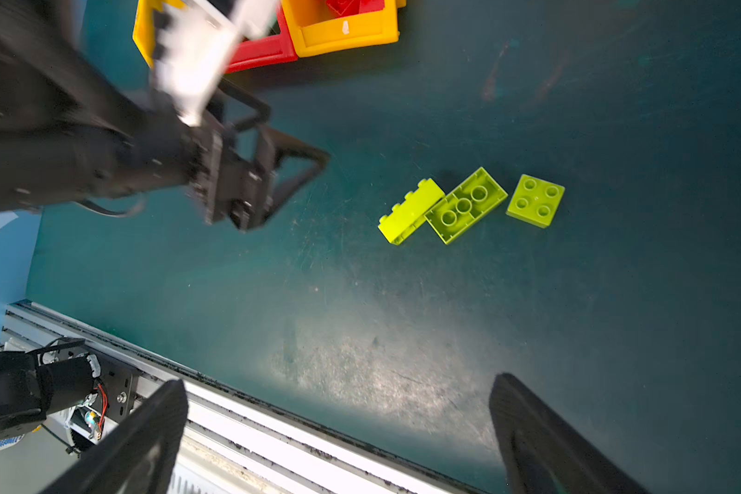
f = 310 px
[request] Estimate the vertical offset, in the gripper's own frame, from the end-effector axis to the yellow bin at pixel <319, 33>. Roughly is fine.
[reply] Go 5 in up.
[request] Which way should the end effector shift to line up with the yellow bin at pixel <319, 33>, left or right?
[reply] Pretty sure it's left.
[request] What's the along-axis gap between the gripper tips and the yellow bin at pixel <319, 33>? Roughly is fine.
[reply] I'd say 13 in.
